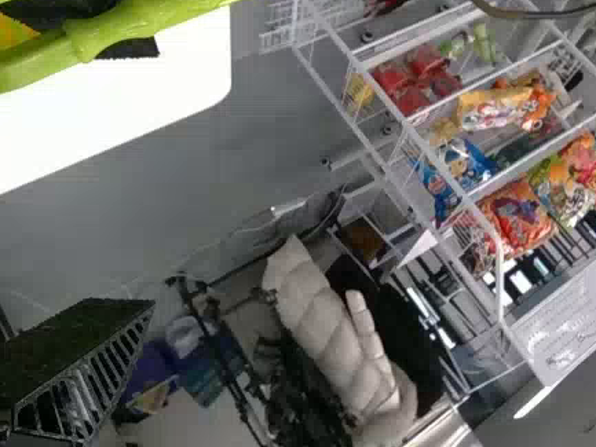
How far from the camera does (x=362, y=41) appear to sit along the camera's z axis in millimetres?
2122

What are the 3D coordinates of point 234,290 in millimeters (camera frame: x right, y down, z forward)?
(-412, 441, 3688)

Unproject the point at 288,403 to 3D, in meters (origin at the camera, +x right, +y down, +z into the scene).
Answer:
(-0.046, 0.982, 3.062)

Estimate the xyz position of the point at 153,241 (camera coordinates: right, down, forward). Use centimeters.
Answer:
(-72.0, 8.4, 279.9)

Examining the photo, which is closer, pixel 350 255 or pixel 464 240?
pixel 464 240

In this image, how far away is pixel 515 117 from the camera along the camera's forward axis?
1730 mm

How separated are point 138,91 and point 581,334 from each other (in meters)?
1.41

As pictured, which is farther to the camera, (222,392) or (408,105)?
(222,392)

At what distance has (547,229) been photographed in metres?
1.63

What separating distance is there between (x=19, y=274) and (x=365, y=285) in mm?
1929

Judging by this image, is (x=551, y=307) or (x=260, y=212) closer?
(x=551, y=307)

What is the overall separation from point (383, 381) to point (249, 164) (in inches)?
59.21

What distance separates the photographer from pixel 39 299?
264.8cm

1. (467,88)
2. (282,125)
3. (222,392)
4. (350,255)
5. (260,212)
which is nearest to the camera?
(467,88)

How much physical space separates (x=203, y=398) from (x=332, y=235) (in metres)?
1.52

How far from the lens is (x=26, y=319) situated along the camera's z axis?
274.4cm

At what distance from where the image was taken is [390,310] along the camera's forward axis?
3.33 m

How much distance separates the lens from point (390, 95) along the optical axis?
1699mm

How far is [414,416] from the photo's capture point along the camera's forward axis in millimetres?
3252

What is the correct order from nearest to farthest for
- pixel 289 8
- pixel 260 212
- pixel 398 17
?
pixel 289 8 < pixel 398 17 < pixel 260 212

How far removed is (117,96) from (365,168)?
297.1 centimetres

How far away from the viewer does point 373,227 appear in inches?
156.48

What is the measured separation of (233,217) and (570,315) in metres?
1.95
